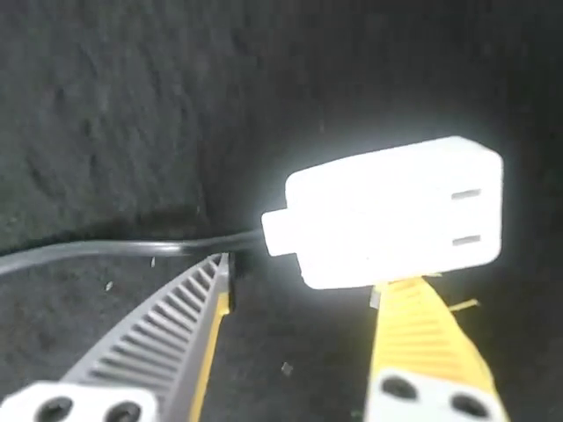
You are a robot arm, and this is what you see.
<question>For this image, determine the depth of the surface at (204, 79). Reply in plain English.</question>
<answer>The depth of the surface at (204, 79) is 10.5 centimeters.</answer>
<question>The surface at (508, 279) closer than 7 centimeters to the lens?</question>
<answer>No</answer>
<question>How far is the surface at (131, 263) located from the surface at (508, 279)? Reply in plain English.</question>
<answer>The real-world distance between the surface at (131, 263) and the surface at (508, 279) is approximately 11.9 centimeters.</answer>
